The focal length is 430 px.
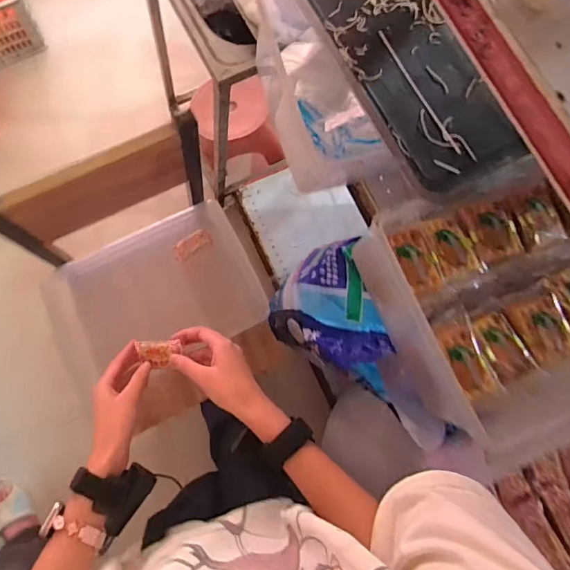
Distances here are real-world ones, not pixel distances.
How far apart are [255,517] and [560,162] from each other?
0.43 m

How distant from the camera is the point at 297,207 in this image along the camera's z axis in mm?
1285

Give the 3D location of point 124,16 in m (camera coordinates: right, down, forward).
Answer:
(-0.555, -0.929, 1.310)

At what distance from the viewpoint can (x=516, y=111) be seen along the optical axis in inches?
15.18

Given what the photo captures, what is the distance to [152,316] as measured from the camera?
975 millimetres

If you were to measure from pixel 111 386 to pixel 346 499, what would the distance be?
0.931 feet

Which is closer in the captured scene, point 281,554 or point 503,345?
point 281,554

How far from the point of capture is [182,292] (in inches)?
38.24

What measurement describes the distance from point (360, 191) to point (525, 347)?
31.0 centimetres

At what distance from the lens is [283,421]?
0.50 metres

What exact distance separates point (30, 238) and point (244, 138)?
0.77 metres

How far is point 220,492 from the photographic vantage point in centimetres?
82.0

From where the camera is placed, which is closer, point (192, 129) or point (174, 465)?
point (192, 129)

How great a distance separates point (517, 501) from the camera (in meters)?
0.66

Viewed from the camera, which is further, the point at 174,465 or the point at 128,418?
the point at 174,465

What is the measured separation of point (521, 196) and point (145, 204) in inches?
41.25

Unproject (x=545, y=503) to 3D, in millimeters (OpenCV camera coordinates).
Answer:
(322, 270, 667)

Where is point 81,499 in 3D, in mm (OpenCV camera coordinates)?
(-212, 215, 448)

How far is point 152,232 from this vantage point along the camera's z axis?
927 millimetres

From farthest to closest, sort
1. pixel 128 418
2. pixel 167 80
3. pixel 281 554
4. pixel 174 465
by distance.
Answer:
1. pixel 174 465
2. pixel 167 80
3. pixel 128 418
4. pixel 281 554

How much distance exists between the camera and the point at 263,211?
1.29 metres

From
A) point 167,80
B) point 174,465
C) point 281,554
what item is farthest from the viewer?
point 174,465

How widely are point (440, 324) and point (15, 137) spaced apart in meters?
1.47
